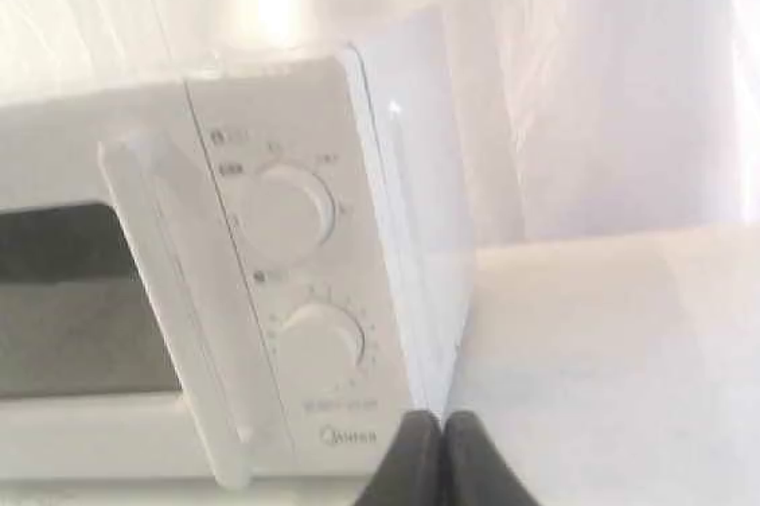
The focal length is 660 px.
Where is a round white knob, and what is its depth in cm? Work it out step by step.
Location: (288, 209)
Endpoints: (252, 178), (319, 245)
Size in pixels = sqrt((319 - 252)**2 + (245 - 178)**2) = 95 px
True size ~ 4.7 cm
Depth = focal length * true size / size in pixels = 660 * 4.7 / 95 = 32.7 cm
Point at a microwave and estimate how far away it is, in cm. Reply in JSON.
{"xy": [237, 242], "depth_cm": 34.8}
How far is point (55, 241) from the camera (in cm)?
39.0
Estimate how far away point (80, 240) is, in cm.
38.6
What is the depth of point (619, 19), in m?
0.69
